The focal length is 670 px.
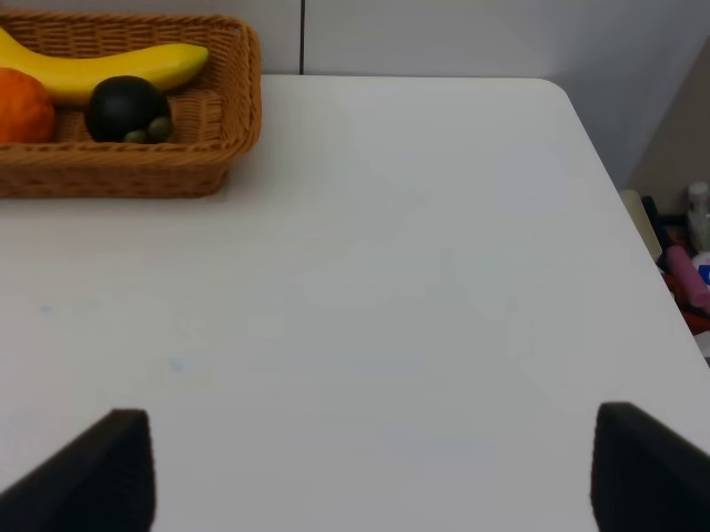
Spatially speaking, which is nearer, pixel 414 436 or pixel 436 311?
pixel 414 436

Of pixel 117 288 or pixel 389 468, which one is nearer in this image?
pixel 389 468

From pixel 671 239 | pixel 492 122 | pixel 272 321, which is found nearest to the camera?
pixel 272 321

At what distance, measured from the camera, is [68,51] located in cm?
59.6

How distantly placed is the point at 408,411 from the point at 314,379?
6.3 centimetres

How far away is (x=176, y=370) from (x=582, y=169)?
1.294 ft

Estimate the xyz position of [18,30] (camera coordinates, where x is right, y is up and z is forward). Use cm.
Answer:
(-28.9, 20.7, 58.1)

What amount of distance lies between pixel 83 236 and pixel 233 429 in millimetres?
200

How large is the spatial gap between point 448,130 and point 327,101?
11.9cm

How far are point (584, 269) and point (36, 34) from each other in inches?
19.68

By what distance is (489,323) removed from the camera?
47.1cm

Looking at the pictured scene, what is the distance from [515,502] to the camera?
38.3cm

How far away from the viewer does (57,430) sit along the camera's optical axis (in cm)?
39.1

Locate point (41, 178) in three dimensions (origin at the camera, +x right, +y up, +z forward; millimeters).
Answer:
(-223, 66, 482)

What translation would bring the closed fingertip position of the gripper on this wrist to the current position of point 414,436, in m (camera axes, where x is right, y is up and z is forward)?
(0.032, -0.070, 0.287)

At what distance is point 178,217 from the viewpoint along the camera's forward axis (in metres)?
0.518

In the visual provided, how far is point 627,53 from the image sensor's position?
67.6cm

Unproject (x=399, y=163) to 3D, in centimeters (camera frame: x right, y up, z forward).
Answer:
(4.0, 9.4, 58.7)

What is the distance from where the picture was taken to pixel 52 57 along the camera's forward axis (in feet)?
1.828

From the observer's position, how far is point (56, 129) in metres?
0.552

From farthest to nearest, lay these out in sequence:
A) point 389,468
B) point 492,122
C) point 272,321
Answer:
1. point 492,122
2. point 272,321
3. point 389,468

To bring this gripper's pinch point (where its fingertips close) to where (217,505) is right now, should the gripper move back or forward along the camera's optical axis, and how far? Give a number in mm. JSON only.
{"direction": "forward", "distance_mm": 248}

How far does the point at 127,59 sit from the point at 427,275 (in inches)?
12.43

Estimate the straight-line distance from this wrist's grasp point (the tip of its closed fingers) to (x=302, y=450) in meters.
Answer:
0.286

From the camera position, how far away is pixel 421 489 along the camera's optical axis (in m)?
0.384

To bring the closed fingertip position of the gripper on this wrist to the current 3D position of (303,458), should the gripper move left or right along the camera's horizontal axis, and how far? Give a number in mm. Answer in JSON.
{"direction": "left", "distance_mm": 34}
